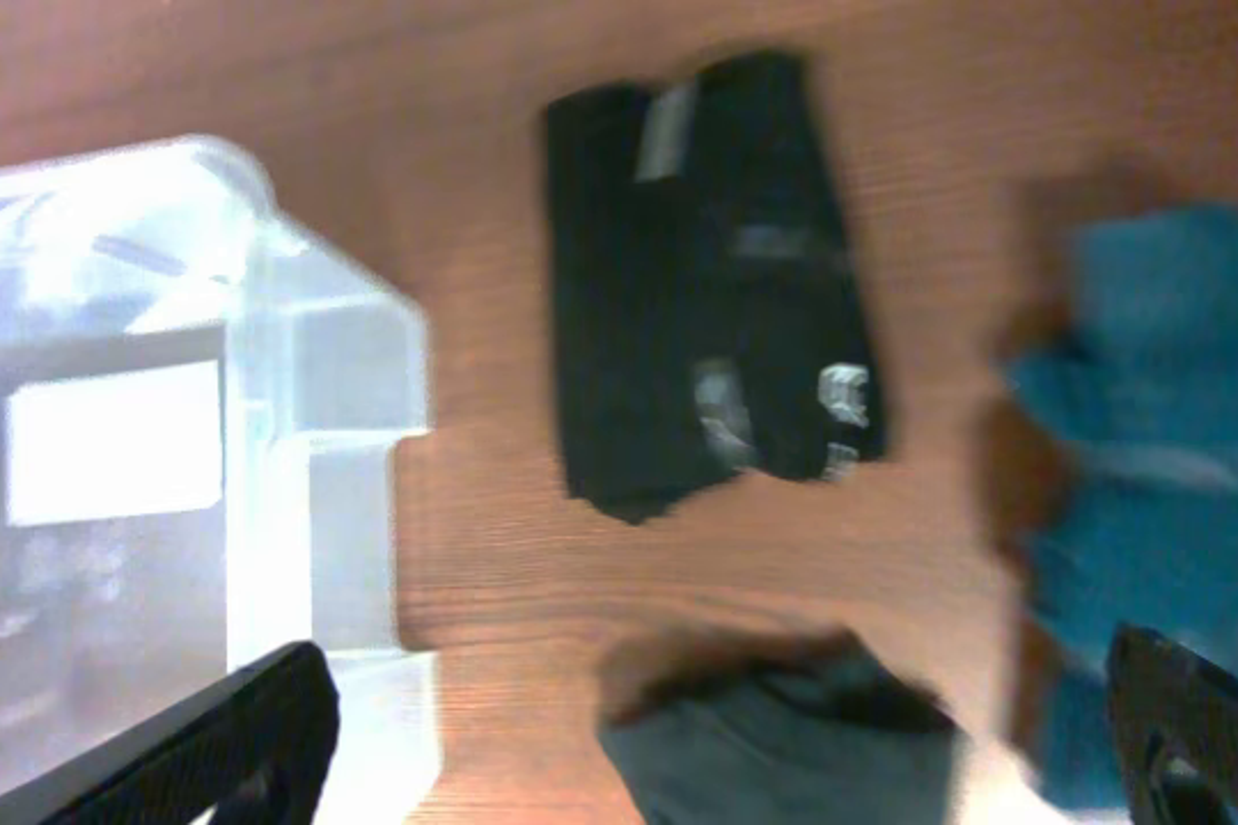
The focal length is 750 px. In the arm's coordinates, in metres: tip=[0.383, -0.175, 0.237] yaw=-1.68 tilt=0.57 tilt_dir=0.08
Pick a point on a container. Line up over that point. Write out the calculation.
Container: pixel (198, 390)
Going straight down, the gripper lands at: (758, 560)
Error right in the picture ≈ -0.290 m
Error up in the picture ≈ 0.082 m
Picture right, in the arm's axes = (cos(yaw), sin(yaw)) = (cos(-1.68), sin(-1.68)) = (-0.109, -0.994)
Picture up, in the arm's axes = (-sin(yaw), cos(yaw)) = (0.994, -0.109)
Move = error right × picture right + error up × picture up = -0.290 × (-0.109, -0.994) + 0.082 × (0.994, -0.109) = (0.113, 0.279) m
New position = tip + move = (0.383, -0.175) + (0.113, 0.279) = (0.496, 0.104) m
Length of the move = √(0.113² + 0.279²) = 0.301 m
Already lined up (within 0.02 m)? 0.301 ≥ 0.02, so no
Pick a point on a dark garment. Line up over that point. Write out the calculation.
Dark garment: pixel (782, 745)
Going straight down, the gripper lands at: (758, 560)
Error right in the picture ≈ 0.010 m
Error up in the picture ≈ -0.072 m
Picture right, in the arm's axes = (cos(yaw), sin(yaw)) = (cos(-1.68), sin(-1.68)) = (-0.109, -0.994)
Picture up, in the arm's axes = (-sin(yaw), cos(yaw)) = (0.994, -0.109)
Move = error right × picture right + error up × picture up = 0.010 × (-0.109, -0.994) + (-0.072) × (0.994, -0.109) = (-0.073, -0.002) m
New position = tip + move = (0.383, -0.175) + (-0.073, -0.002) = (0.310, -0.177) m
Length of the move = √((-0.073)² + (-0.002)²) = 0.073 m
Already lined up (within 0.02 m)? 0.073 ≥ 0.02, so no
